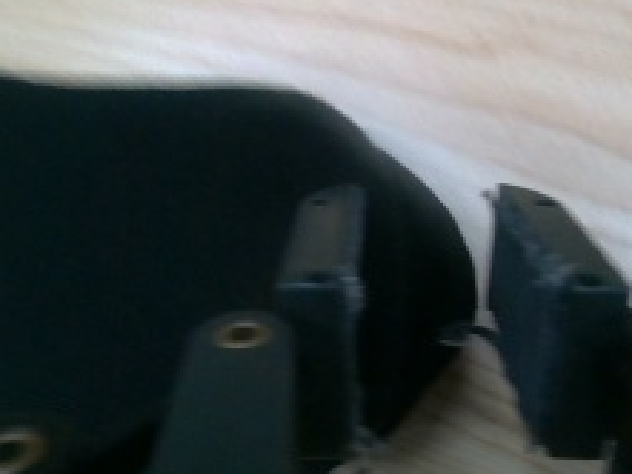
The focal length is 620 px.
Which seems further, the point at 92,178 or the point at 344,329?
the point at 92,178

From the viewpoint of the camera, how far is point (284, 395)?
6.2 cm

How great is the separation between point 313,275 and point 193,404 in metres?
0.020

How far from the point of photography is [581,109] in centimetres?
13.7

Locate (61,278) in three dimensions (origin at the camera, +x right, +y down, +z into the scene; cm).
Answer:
(-5.2, 0.8, 13.3)

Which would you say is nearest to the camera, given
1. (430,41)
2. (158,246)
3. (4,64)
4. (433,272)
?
(433,272)

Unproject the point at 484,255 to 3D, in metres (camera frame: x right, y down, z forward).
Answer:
(0.030, 0.003, 0.110)

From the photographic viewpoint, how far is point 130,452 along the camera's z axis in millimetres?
66

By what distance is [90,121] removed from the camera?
0.158 m

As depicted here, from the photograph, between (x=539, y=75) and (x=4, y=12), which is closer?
(x=539, y=75)

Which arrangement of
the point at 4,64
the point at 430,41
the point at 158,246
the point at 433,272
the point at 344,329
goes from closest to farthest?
the point at 344,329 → the point at 433,272 → the point at 158,246 → the point at 430,41 → the point at 4,64

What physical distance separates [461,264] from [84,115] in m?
0.105

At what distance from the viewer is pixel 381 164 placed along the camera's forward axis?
0.405 feet

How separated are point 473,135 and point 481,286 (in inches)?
1.87

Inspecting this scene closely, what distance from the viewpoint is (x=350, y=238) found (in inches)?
3.21

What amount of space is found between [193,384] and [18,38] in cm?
15.6

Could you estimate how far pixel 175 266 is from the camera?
12.8 cm

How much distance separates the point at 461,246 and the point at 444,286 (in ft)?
0.034

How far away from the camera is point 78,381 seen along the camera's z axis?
121 millimetres

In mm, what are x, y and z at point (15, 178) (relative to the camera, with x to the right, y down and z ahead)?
(-72, -14, 155)

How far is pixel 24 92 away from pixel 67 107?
1.6 centimetres

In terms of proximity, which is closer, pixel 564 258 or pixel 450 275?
pixel 564 258

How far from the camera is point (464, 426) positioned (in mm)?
117
